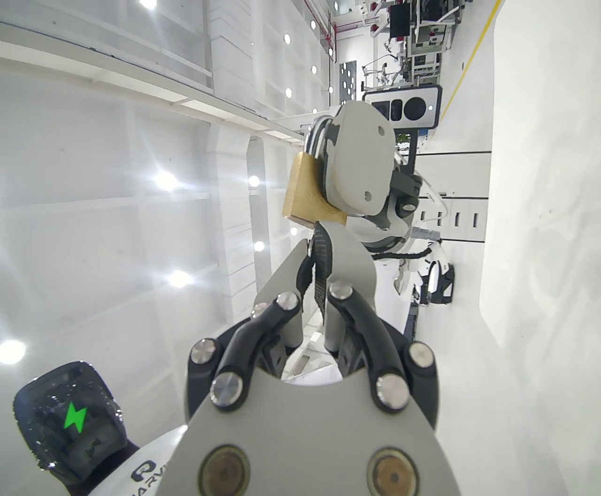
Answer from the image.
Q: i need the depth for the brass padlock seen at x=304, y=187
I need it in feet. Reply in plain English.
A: I'd say 0.4 feet.
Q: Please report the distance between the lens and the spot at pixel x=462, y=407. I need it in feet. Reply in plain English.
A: 7.8 feet from the camera.
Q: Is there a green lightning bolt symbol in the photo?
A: Yes, a green lightning bolt shows on a dark, glossy surface.
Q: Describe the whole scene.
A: A grey and black gripper reaches into a bright, white indoor space, with a brass padlock near its fingertips and another pale robotic part just beyond. The view is turned sideways, with ceiling lights on the left and a white surface on the right. Equipment and shelving can be seen in the background.
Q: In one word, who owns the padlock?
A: Unknown
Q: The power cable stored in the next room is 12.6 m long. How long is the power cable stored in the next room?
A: 12.6 m
